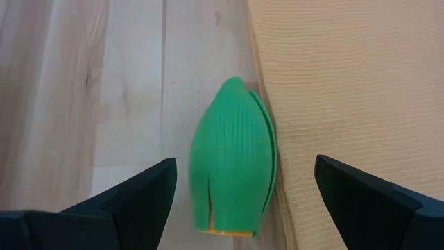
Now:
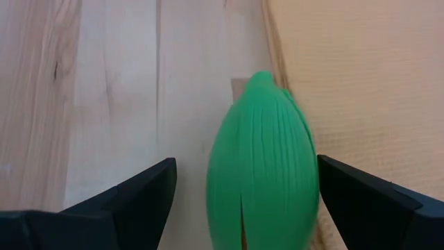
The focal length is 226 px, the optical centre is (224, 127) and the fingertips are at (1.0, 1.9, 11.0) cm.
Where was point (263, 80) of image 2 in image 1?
[232, 84]
